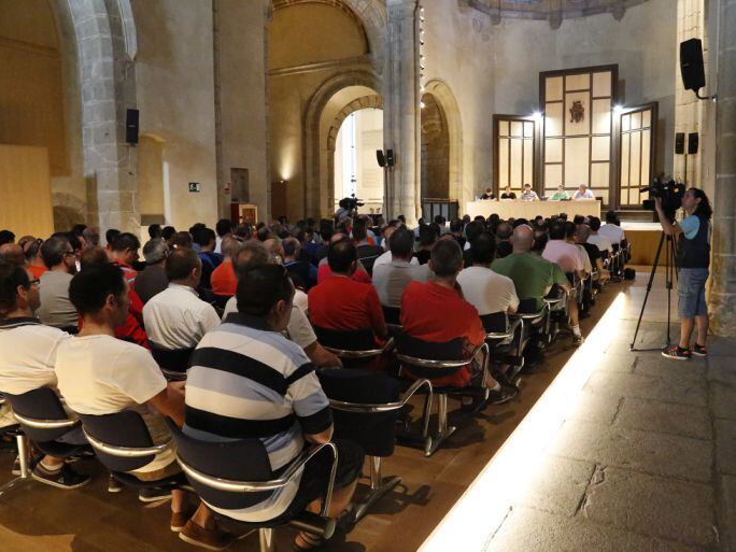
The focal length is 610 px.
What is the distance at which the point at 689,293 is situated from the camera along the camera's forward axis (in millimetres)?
4966

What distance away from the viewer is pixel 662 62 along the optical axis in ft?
53.8

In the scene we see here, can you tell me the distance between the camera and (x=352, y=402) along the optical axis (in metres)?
2.59

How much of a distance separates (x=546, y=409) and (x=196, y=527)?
2.41 metres

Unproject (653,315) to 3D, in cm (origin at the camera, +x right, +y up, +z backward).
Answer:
(327, -45, -689)

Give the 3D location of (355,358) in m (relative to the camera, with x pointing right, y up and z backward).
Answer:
(-0.07, -0.47, -3.46)

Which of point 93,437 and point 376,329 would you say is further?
point 376,329

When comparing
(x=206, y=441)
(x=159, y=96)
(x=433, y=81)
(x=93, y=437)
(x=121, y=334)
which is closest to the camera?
(x=206, y=441)

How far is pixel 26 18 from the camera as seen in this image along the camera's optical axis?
901 centimetres

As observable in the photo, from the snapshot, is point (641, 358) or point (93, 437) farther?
point (641, 358)

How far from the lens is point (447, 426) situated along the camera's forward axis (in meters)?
3.65

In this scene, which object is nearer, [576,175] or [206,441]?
[206,441]

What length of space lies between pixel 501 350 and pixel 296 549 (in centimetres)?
210

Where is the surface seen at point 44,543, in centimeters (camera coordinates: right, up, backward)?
(-135, -112, -256)

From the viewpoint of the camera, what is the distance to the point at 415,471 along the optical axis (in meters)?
3.10

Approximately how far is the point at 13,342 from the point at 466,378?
7.36ft

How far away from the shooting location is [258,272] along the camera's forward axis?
6.84ft

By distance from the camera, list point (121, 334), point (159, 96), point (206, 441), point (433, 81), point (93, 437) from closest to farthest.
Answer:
point (206, 441) < point (93, 437) < point (121, 334) < point (159, 96) < point (433, 81)

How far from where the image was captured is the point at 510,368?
456 cm

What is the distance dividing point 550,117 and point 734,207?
13324mm

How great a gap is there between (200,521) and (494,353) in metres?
2.23

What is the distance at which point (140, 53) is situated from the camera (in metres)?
9.61

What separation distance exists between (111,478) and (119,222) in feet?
22.6
